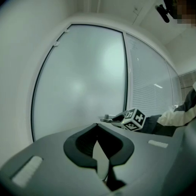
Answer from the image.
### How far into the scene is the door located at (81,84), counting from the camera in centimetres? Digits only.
43.8

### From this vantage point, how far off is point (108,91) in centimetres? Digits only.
46.6

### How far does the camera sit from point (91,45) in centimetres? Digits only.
47.0

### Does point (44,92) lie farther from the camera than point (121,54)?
No

